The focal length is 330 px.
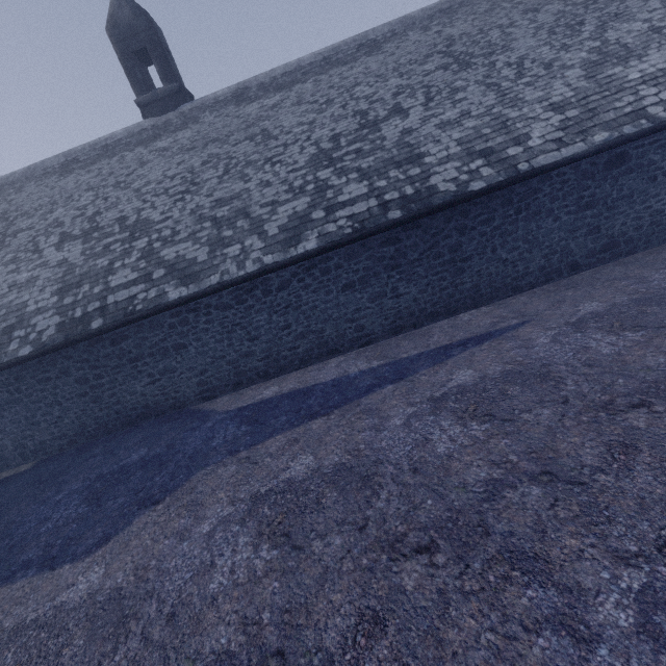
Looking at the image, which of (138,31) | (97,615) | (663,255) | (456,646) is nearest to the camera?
(456,646)

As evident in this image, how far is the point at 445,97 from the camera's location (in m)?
9.58

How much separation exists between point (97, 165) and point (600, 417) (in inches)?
640

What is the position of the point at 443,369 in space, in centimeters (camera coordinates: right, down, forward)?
(221, 74, 664)

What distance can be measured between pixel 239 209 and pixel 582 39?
1081cm

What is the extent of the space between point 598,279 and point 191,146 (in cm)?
1297

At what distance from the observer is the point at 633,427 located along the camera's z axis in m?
4.00

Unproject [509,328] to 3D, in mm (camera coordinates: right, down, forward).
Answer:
(3861, -103, 7289)

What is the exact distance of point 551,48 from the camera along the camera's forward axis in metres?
9.52

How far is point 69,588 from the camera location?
4691 mm

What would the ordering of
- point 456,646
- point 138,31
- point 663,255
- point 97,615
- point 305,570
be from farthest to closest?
point 138,31
point 663,255
point 97,615
point 305,570
point 456,646

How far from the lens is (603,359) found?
209 inches

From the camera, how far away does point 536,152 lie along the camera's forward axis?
26.1ft

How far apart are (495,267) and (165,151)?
11.6 m

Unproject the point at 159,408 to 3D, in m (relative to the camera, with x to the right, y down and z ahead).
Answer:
(-4.85, 2.11, 9.32)

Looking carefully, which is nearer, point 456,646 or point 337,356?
point 456,646

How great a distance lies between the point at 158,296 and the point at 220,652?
290 inches

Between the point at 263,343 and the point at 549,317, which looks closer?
the point at 549,317

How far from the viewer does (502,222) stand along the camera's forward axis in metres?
8.24

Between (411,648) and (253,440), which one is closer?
(411,648)

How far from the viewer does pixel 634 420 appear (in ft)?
13.4

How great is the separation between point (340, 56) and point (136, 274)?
10.6 meters

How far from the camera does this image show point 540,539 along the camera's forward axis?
3219mm
